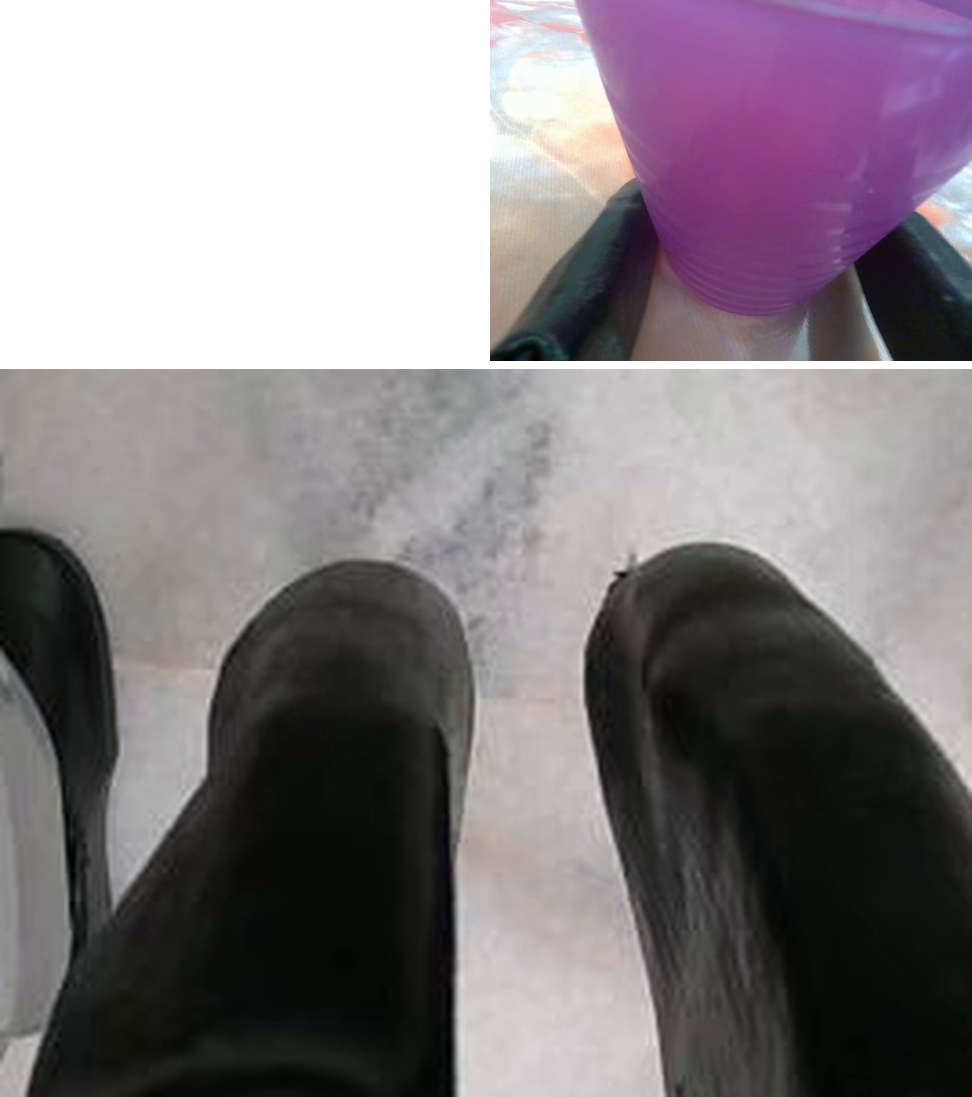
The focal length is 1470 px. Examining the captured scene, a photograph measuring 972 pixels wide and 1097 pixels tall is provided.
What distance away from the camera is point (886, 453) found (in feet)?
2.083

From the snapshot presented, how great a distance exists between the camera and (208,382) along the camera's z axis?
1.961 ft

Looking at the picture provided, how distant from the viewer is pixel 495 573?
24.41 inches

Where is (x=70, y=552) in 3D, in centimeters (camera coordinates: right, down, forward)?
(-16.9, -7.4, 60.1)

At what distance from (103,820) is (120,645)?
0.073 meters

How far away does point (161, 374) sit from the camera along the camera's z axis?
1.955 ft

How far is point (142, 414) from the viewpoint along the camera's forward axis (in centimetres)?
59.7

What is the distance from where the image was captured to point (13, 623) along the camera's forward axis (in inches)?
22.39

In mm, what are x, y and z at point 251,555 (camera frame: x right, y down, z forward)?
(-96, -73, 608)

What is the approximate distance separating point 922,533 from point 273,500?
28.0cm

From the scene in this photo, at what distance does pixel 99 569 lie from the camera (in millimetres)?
603

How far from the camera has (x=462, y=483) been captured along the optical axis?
61.3 cm

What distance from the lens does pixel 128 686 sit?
24.08 inches

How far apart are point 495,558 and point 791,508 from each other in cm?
13.1

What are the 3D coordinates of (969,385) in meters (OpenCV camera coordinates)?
(0.208, -0.150, 0.634)
